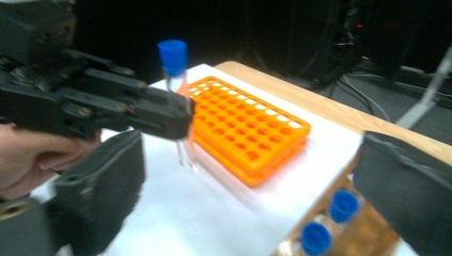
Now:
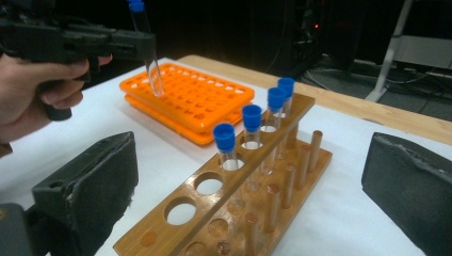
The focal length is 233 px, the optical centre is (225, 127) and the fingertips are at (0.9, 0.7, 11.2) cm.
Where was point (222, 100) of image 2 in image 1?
[276, 136]
